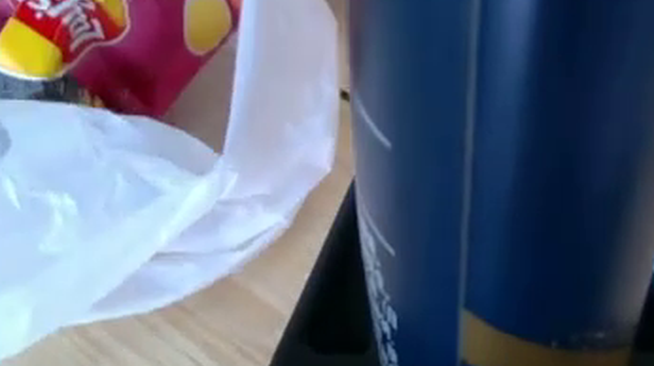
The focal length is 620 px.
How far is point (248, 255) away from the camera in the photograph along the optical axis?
1.039 ft

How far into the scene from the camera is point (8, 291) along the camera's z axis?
24.3cm

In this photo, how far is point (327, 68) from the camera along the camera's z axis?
343 mm

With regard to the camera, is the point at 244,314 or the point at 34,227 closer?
the point at 34,227

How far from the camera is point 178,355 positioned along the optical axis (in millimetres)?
301

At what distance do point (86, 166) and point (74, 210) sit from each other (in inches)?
0.73

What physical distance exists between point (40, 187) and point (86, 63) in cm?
8.8

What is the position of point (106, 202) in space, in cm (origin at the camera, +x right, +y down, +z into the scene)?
(-8.5, 0.8, 26.0)

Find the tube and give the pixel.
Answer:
(549, 97)

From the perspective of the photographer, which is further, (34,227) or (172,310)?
(172,310)

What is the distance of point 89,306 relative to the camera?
10.72 inches

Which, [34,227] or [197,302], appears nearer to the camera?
[34,227]

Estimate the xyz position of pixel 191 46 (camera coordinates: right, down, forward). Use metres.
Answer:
(-0.075, -0.078, 0.370)

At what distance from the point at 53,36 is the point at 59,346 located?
0.142 metres

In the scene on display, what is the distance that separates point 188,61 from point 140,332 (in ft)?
0.512

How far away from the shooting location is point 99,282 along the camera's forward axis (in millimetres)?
264

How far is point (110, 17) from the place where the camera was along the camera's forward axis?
32.1 centimetres

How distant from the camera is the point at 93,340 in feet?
1.008
